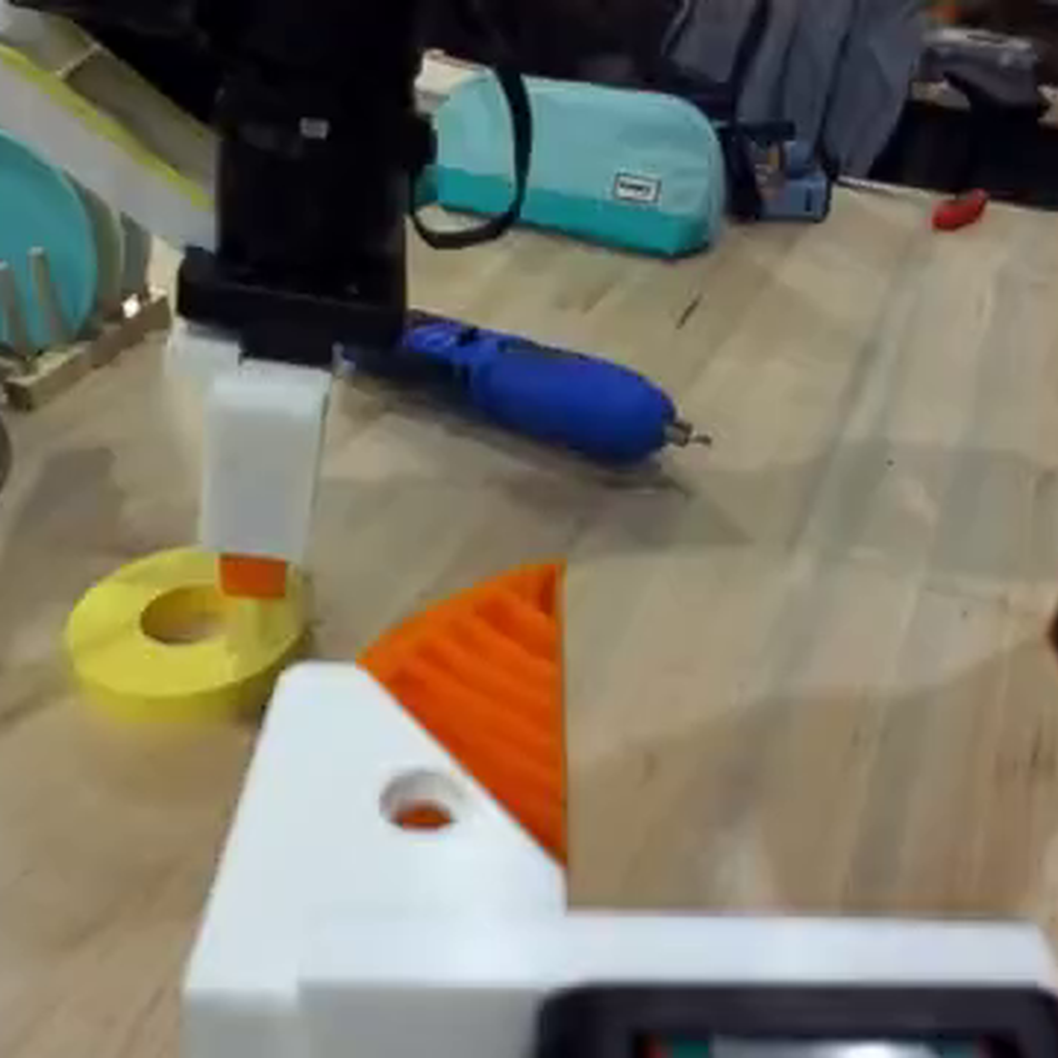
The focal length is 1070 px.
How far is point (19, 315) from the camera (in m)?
0.560
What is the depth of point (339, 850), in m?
0.123
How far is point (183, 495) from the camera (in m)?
0.498
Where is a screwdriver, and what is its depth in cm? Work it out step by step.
Location: (577, 401)
Opposite edges: (517, 430), (546, 347)
Apparent size = sqrt((546 - 517)^2 + (430 - 347)^2) = 88 px
Actual size ≈ 4.4 cm
Depth = focal length * actual size / apparent size = 1070 * 4.4 / 88 = 53.5 cm
